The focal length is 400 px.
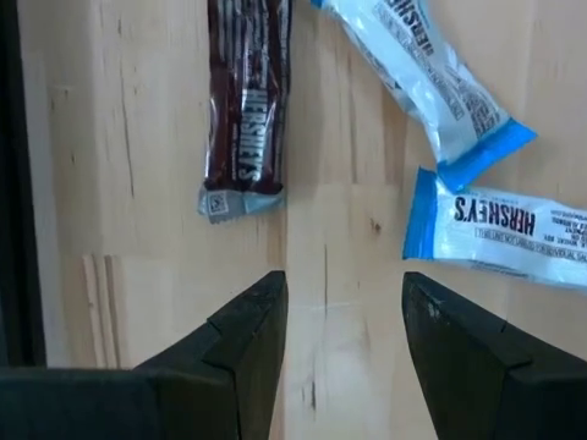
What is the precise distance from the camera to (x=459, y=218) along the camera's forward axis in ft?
0.438

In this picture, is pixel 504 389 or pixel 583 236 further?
pixel 583 236

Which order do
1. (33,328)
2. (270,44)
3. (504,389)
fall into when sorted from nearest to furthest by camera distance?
(504,389), (270,44), (33,328)

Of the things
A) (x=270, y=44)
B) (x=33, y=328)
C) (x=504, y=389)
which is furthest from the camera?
(x=33, y=328)

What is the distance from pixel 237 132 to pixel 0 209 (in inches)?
3.31

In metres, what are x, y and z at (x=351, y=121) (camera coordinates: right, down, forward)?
(0.021, -0.036, 0.144)

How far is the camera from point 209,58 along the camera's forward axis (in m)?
0.132

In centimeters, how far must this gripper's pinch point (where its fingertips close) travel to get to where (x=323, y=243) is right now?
4.4

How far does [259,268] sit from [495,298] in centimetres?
9.4

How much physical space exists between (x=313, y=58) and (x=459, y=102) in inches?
2.09

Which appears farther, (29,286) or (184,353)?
(29,286)

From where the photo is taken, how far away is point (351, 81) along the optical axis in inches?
5.60

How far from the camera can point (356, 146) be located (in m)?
0.145

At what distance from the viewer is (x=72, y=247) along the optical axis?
0.154 metres

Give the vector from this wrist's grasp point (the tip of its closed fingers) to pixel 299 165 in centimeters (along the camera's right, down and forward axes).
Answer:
(-1.3, -4.0, 3.8)

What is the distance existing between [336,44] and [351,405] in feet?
0.460

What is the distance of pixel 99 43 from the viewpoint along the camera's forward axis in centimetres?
14.3

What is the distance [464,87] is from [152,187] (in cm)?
11.4

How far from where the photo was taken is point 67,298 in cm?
15.6

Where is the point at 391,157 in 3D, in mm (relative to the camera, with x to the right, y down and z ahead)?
(37, -23, 146)

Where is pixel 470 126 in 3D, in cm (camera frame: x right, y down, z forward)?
(5.8, -3.1, 12.6)

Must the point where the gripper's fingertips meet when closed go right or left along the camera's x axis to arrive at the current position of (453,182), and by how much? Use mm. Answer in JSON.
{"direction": "right", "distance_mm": 39}

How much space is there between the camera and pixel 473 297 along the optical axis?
152 millimetres

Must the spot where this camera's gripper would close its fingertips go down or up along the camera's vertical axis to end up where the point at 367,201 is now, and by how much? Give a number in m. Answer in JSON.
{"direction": "up", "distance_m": 0.027}

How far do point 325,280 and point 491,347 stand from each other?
9.2 cm

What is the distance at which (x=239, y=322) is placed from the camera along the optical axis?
74mm

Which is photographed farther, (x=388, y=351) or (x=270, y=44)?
(x=388, y=351)
